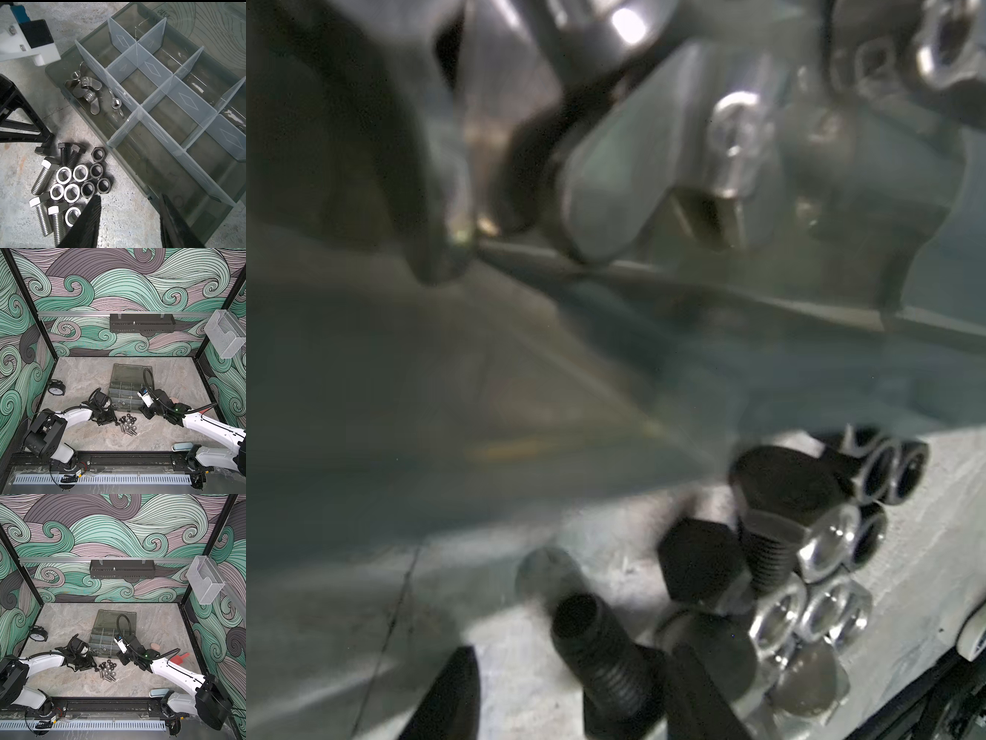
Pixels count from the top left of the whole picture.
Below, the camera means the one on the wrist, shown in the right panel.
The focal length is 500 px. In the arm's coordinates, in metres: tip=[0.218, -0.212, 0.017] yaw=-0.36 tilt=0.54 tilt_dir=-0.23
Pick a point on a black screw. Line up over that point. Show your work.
Black screw: pixel (604, 686)
Where the gripper would land: (554, 651)
Gap right in the image ≈ 0.009 m
Gap up in the image ≈ -0.009 m
Image right, in the arm's axes = (cos(yaw), sin(yaw)) = (cos(-0.36), sin(-0.36)) = (0.936, -0.352)
Image up, in the arm's axes = (-sin(yaw), cos(yaw)) = (0.352, 0.936)
Move = gap right · image right + gap up · image up = 0.009 · (0.936, -0.352) + (-0.009) · (0.352, 0.936) = (0.005, -0.012) m
New position = tip + move = (0.218, -0.212) + (0.005, -0.012) = (0.223, -0.224) m
Distance to move = √(0.005² + (-0.012)²) = 0.013 m
Lined up already (within 0.02 m)? 0.013 < 0.02, so yes
